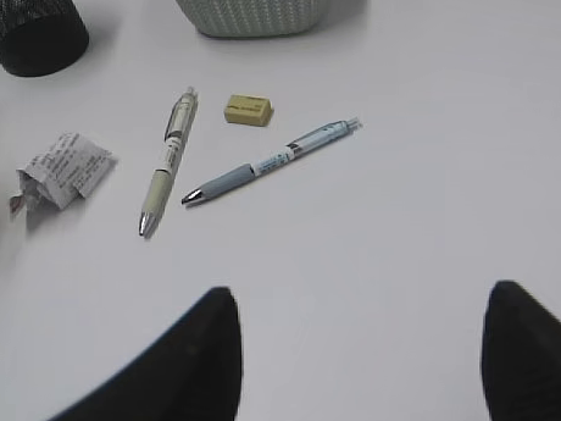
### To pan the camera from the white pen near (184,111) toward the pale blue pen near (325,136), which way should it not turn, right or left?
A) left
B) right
A

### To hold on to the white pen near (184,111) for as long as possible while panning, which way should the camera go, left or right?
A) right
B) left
B

